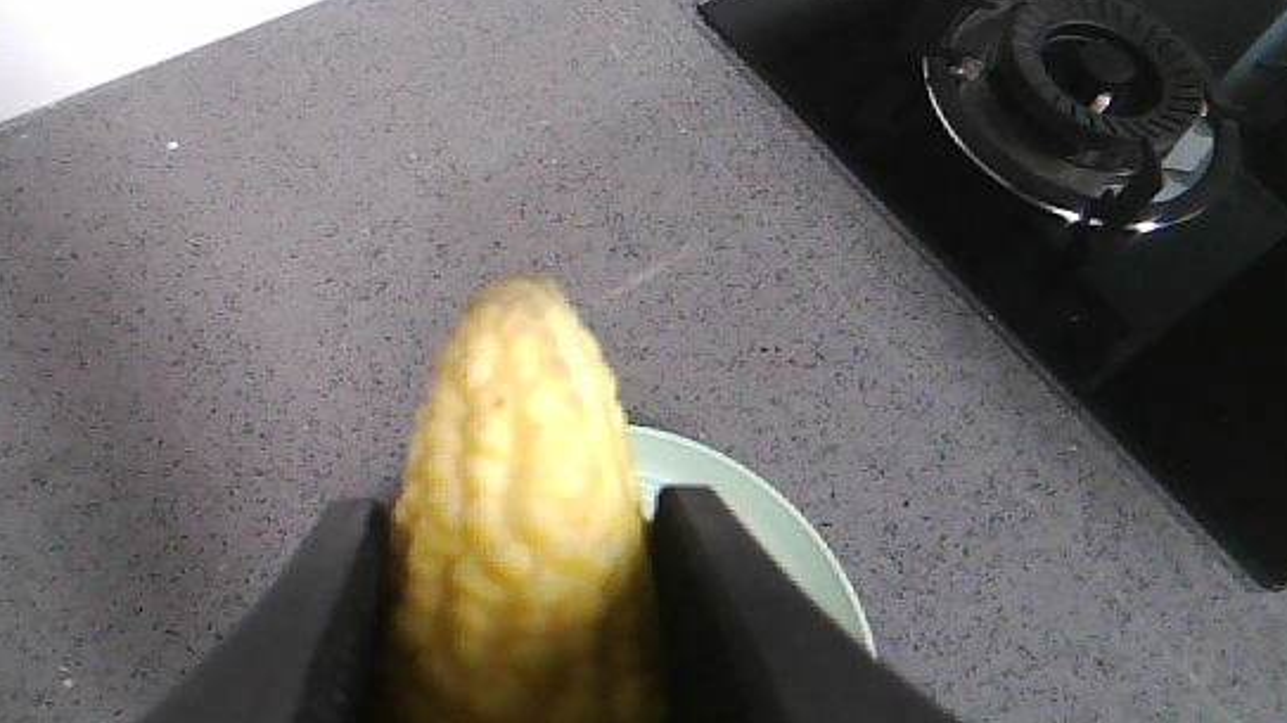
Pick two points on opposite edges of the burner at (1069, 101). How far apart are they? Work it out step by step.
True size: about 17.7 cm
Endpoints: (924, 74), (1236, 134)
Size in the image = sqrt((1236 - 924)^2 + (134 - 74)^2) = 318 px
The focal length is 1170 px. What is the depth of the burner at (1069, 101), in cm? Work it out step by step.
Distance = focal length * true size / size in the image = 1170 * 17.7 / 318 = 65.1 cm
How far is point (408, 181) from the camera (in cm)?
58.1
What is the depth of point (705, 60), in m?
0.655
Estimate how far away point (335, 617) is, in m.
0.091
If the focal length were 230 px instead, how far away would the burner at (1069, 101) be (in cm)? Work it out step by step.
Distance = focal length * true size / size in the image = 230 * 17.7 / 318 = 12.8 cm
